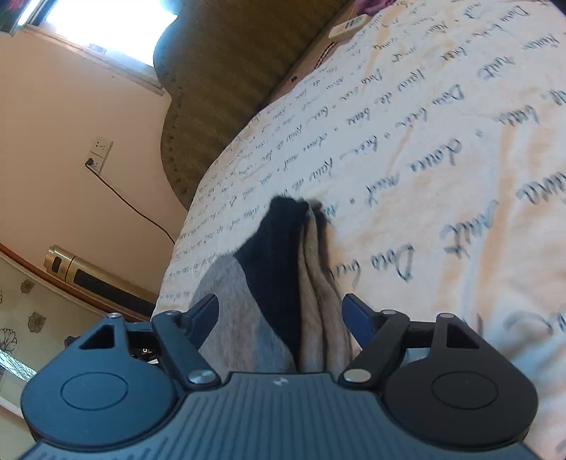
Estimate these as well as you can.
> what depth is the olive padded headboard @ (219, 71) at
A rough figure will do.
About 89 centimetres from the camera.
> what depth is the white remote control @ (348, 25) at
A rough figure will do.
About 58 centimetres from the camera.
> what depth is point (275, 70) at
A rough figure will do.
About 95 centimetres from the camera.
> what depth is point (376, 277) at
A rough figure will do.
About 17 centimetres from the camera.
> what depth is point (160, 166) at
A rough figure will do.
About 101 centimetres from the camera.
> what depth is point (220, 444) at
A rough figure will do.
About 4 centimetres from the camera.
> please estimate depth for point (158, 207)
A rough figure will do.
I'd say 106 centimetres.
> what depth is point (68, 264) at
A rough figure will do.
It's about 84 centimetres away.
